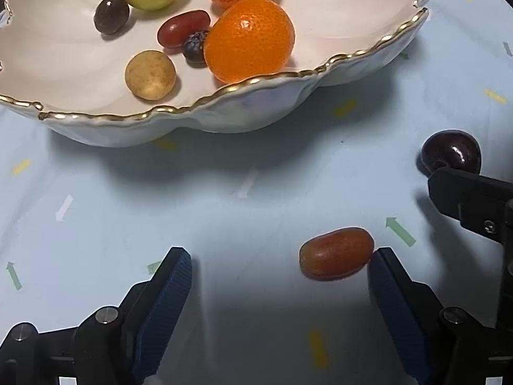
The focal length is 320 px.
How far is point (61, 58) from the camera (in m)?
0.165
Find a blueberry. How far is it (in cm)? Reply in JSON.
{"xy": [195, 46], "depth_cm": 16.2}
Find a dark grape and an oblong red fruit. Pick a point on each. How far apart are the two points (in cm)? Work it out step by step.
Dark grape: pixel (111, 14), depth ≈ 17.3 cm
Oblong red fruit: pixel (336, 252), depth ≈ 11.6 cm
Gap in the image plane ≈ 18.9 cm
Depth gap = 17.3 - 11.6 = 5.7 cm
Straight-line distance = √(gap in the image plane² + depth gap²) = √(18.9² + 5.7²) = 19.7 cm
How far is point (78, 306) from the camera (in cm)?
11.5
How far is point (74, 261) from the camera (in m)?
0.125
